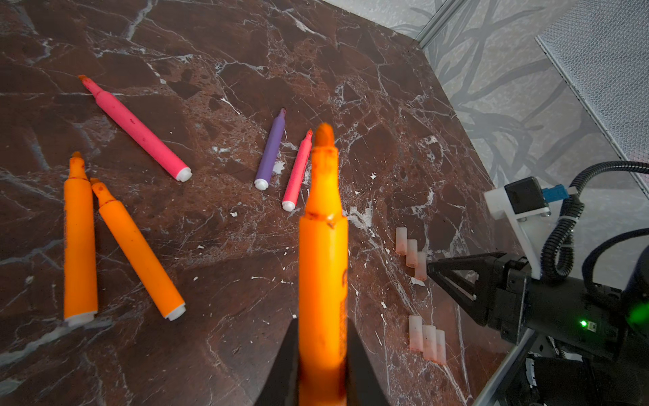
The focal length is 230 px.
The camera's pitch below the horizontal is 52°.
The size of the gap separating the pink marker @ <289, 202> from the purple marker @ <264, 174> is 2cm.
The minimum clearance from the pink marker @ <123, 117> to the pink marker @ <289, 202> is 9cm.
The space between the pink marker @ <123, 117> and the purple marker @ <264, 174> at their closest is 6cm.
